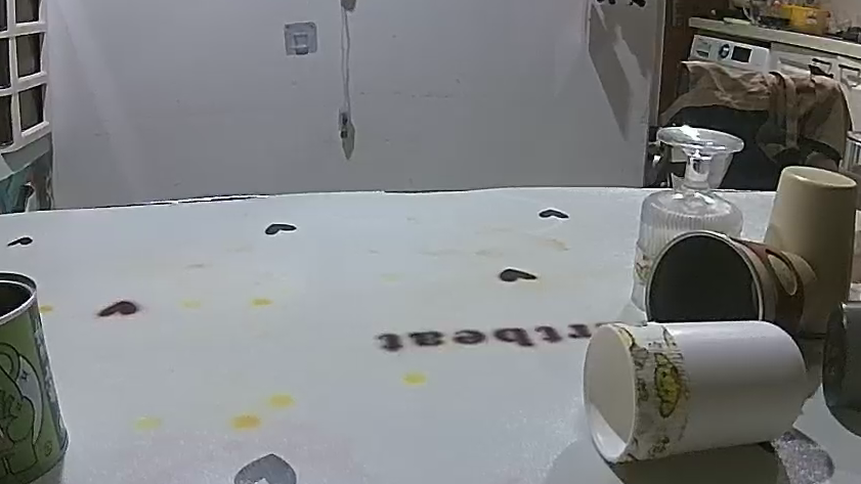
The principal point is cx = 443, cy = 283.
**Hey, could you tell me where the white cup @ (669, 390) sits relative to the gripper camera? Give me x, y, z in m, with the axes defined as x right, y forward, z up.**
(0.099, 0.316, -0.025)

